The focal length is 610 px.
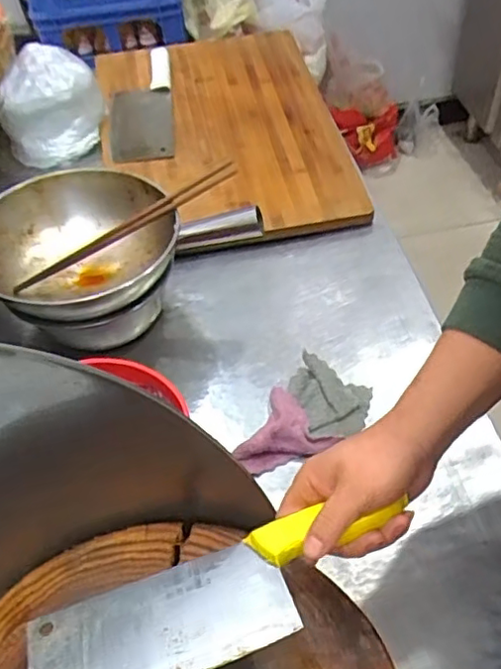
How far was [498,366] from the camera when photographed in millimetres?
427

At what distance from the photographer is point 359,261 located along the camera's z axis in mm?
847

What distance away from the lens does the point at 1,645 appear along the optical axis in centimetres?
46.1

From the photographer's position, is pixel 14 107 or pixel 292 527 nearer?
pixel 292 527

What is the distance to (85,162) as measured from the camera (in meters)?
1.056

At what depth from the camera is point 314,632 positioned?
0.440 metres

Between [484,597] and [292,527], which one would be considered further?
[484,597]

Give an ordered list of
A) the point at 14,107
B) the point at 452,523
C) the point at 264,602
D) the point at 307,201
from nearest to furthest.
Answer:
the point at 264,602 → the point at 452,523 → the point at 307,201 → the point at 14,107

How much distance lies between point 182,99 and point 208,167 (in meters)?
0.165

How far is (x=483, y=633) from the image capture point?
50.7 cm

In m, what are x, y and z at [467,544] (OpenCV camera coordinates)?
(0.215, 0.207, 0.570)

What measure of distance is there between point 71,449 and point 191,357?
0.261 meters

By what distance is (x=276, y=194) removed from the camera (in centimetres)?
90.3

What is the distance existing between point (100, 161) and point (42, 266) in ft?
1.164

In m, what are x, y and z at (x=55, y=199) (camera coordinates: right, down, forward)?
(-0.236, -0.160, 0.785)

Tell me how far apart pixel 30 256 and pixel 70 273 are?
0.055 metres

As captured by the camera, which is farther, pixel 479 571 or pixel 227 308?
pixel 227 308

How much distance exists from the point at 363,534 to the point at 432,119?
2.218 meters

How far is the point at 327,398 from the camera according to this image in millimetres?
672

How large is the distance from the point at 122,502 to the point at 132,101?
2.498 ft

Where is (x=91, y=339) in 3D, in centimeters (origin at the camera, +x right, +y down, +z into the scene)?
(-18.9, 0.9, 74.6)

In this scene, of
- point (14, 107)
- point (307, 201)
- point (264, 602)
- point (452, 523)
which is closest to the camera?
point (264, 602)

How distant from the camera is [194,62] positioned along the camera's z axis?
1.174 meters
